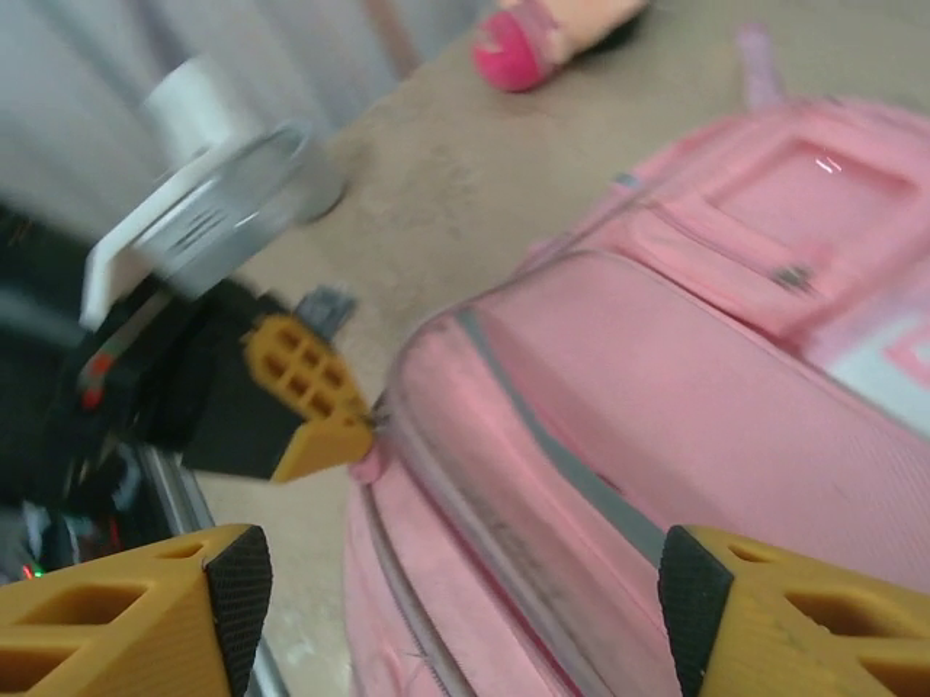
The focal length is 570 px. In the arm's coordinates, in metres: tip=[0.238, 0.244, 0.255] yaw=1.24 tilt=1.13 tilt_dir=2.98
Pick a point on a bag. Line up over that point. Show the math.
Bag: at (698, 421)
Spot straight below the gripper: (634, 691)
Offset right in the image ≈ 0.053 m
Offset up in the image ≈ 0.092 m
Image right, in the arm's axes = (cos(yaw), sin(yaw)) = (cos(1.24), sin(1.24)) = (0.325, 0.946)
Image up, in the arm's axes = (-sin(yaw), cos(yaw)) = (-0.946, 0.325)
Move = offset right × image right + offset up × image up = 0.053 × (0.325, 0.946) + 0.092 × (-0.946, 0.325) = (-0.070, 0.080) m
Target = tip + move = (0.238, 0.244) + (-0.070, 0.080) = (0.168, 0.324) m
Distance to move = √((-0.070)² + 0.080²) = 0.106 m
Already lined up (within 0.02 m)? 0.106 ≥ 0.02, so no
